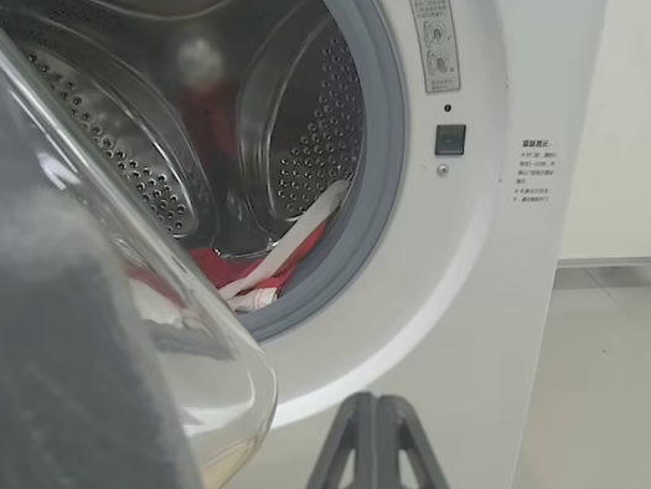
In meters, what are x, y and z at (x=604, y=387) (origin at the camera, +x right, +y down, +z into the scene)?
(0.406, 0.211, 0.849)

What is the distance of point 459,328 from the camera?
44.4 cm

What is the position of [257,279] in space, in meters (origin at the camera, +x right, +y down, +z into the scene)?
(-0.051, 0.029, 0.463)

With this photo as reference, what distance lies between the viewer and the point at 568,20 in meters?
0.360

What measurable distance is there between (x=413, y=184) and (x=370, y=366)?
0.471 ft

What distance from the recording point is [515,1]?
13.85 inches

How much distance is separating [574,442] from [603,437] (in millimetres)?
43

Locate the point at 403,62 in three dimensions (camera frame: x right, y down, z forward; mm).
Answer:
(47, -108, 380)

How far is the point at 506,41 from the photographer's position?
361 mm

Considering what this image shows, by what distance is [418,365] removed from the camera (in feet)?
1.489

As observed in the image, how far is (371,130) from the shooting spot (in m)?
0.393

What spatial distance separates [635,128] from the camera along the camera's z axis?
978 millimetres

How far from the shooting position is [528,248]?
0.422 m

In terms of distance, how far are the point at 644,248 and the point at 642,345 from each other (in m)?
0.225

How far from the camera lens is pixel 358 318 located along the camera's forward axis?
0.448 metres
